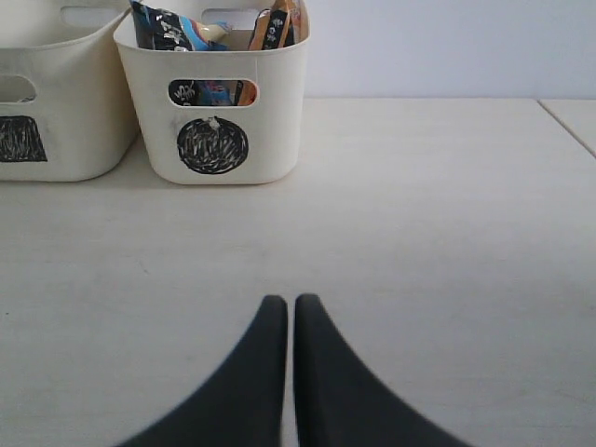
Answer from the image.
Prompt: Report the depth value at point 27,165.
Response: roughly 458 millimetres

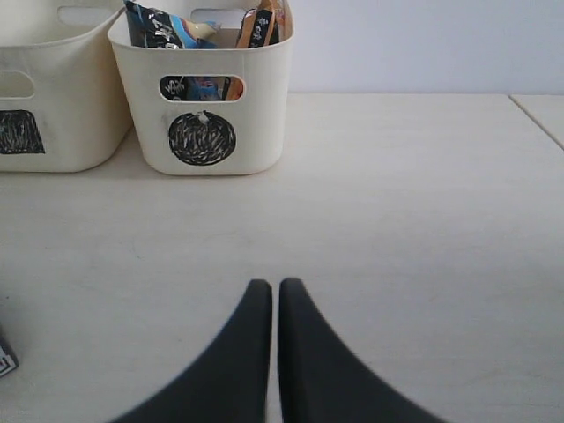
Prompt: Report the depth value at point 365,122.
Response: roughly 589 millimetres

